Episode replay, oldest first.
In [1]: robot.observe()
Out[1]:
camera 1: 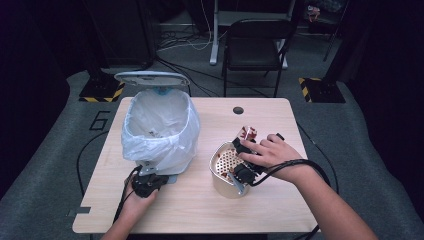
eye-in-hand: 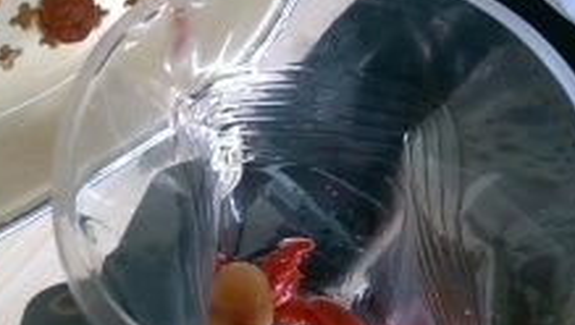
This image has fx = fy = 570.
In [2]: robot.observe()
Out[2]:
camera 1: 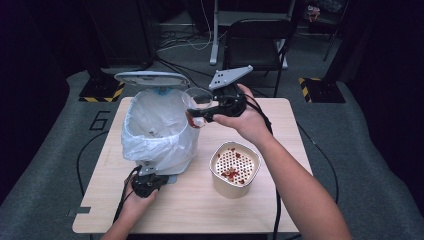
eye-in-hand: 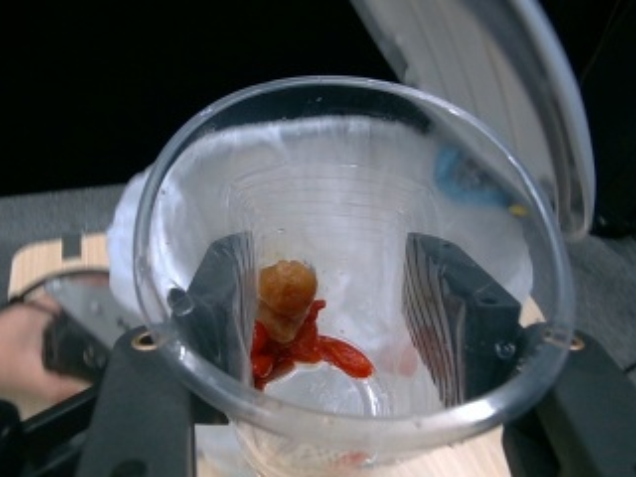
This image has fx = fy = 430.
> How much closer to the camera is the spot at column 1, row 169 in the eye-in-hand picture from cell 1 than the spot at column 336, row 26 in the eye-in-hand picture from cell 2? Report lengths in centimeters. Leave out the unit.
86.0
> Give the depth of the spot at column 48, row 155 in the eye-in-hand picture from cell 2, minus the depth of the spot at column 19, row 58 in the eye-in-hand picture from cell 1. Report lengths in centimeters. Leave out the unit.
95.6
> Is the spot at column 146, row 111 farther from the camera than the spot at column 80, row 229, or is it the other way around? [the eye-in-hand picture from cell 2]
spot at column 80, row 229
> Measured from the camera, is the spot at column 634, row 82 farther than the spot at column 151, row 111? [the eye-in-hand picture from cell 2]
yes
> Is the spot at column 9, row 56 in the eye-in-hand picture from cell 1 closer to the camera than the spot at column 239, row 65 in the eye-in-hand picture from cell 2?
yes
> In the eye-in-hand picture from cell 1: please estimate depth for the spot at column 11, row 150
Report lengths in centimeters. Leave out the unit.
14.0
